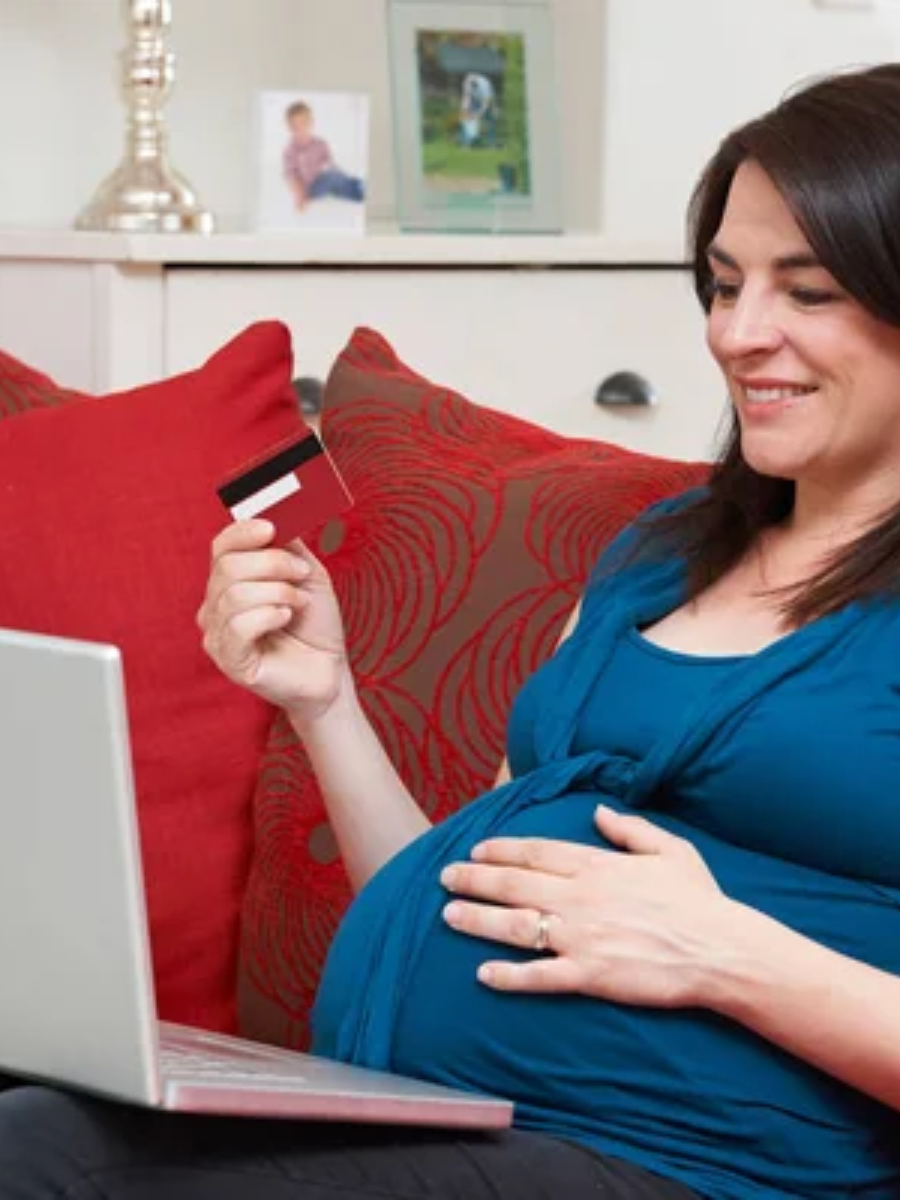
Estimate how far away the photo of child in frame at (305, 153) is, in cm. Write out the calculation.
Edges: (312, 91), (312, 231)
Actual span ~ 11.7 cm
Apparent span = 231 - 91 = 140 px
Focal length ~ 4480 px
Depth = focal length * actual span / apparent span = 4480 * 11.7 / 140 = 374.4 cm
